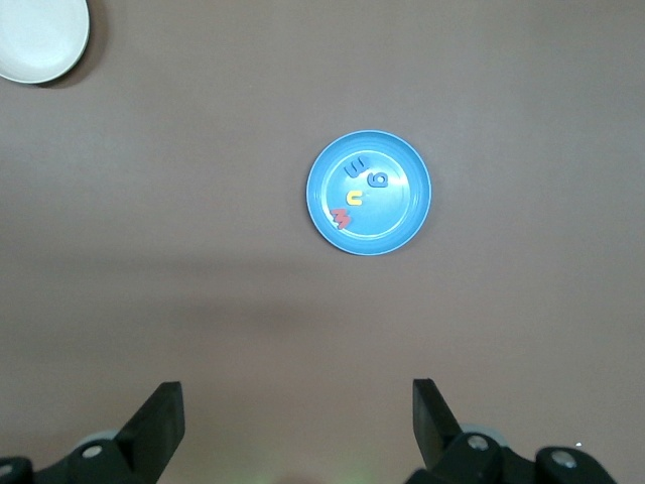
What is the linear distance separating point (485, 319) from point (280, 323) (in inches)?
13.72

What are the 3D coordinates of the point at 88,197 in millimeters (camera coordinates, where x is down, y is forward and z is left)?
(-78, 652, 399)

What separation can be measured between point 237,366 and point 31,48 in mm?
619

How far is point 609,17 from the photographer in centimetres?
60.3

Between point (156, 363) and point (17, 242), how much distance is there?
0.316 meters

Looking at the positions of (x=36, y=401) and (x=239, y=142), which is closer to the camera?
(x=239, y=142)

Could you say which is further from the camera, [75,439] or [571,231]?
[75,439]

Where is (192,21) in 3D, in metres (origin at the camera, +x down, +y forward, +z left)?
(-0.355, 0.618, 0.210)

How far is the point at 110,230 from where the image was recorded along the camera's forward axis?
25.91 inches

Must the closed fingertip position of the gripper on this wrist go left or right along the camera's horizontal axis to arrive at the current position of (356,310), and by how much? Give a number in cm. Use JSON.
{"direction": "right", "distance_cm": 6.5}

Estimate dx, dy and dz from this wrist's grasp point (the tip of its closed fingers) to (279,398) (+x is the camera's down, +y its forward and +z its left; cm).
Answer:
(21.3, 52.0, 6.8)

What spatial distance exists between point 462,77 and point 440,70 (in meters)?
0.036

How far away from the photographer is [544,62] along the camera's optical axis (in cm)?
61.2

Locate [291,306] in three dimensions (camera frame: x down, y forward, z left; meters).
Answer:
(0.106, 0.665, 0.056)

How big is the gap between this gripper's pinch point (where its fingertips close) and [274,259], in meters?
0.500

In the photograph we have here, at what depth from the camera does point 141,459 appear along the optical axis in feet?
0.380

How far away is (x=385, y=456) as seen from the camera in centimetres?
69.1

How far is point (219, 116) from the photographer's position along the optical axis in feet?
2.078

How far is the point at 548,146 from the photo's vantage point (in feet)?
2.054

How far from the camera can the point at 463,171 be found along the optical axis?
63.4 cm

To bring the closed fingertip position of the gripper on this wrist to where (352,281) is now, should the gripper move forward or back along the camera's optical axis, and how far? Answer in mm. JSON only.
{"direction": "forward", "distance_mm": 495}

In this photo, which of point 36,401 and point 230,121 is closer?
point 230,121

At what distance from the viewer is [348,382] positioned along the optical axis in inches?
26.66

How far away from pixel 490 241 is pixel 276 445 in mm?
515

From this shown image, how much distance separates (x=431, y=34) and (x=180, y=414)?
2.130 feet
